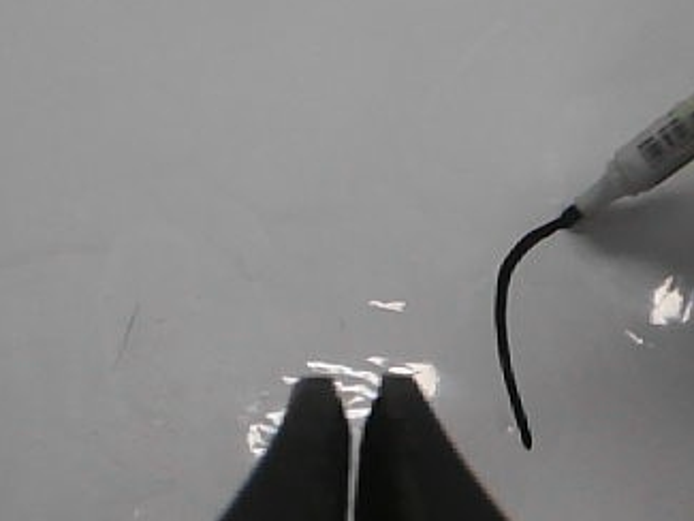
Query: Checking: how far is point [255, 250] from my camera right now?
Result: 10.8 in.
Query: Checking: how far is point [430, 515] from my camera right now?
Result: 3.4 in.
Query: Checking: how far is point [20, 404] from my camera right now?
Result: 10.0 in.
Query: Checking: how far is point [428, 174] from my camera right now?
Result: 11.5 in.
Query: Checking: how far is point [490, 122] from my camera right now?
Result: 11.8 in.
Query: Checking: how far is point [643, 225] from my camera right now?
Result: 12.2 in.
